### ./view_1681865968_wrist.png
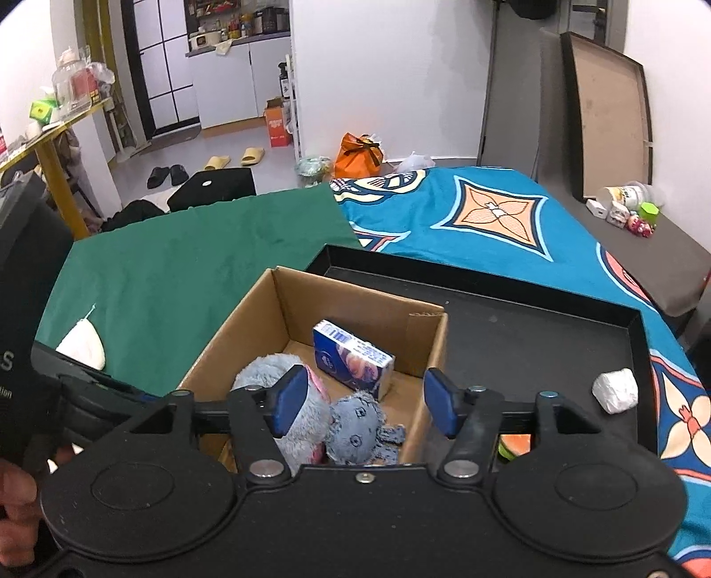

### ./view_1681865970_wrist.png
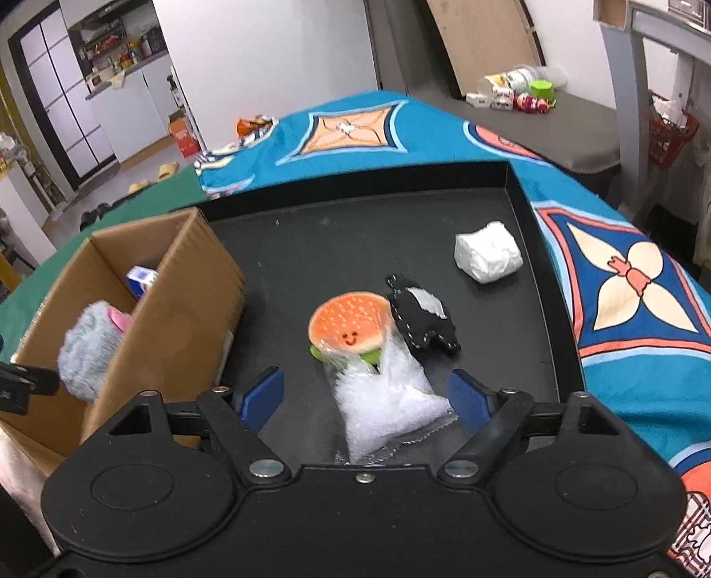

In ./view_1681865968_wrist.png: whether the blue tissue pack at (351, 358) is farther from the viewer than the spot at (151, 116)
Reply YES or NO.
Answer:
NO
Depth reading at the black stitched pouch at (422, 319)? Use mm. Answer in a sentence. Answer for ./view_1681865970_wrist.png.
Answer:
The depth of the black stitched pouch at (422, 319) is 198 millimetres.
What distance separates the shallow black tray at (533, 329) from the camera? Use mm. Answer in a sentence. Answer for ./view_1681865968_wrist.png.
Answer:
Measured from the camera, the shallow black tray at (533, 329) is 338 millimetres away.
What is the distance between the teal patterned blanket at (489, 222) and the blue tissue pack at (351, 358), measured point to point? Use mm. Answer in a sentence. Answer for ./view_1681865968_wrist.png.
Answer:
The actual distance between the teal patterned blanket at (489, 222) and the blue tissue pack at (351, 358) is close to 355 millimetres.
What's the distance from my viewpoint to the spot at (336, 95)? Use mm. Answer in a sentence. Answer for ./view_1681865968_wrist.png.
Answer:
In camera coordinates, the spot at (336, 95) has a depth of 1303 millimetres.
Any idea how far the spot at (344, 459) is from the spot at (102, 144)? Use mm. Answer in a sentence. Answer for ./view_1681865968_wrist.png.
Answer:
The 3D distance between the spot at (344, 459) and the spot at (102, 144) comes to 3186 millimetres.
